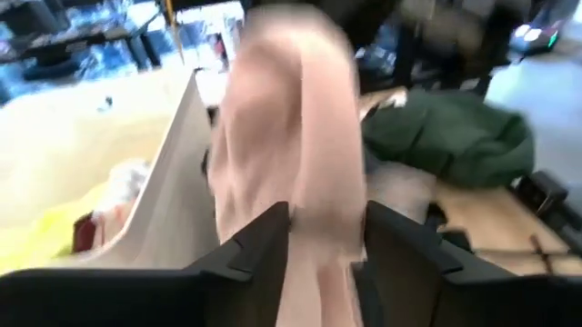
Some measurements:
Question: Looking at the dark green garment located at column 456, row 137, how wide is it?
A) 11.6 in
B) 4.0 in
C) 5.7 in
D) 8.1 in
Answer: C

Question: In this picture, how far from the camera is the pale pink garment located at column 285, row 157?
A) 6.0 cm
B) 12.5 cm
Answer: B

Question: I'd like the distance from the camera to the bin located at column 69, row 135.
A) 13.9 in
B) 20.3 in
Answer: B

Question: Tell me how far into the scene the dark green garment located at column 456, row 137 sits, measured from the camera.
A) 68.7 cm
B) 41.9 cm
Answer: B

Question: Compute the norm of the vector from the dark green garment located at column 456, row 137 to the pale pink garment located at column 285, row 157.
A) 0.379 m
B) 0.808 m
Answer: A

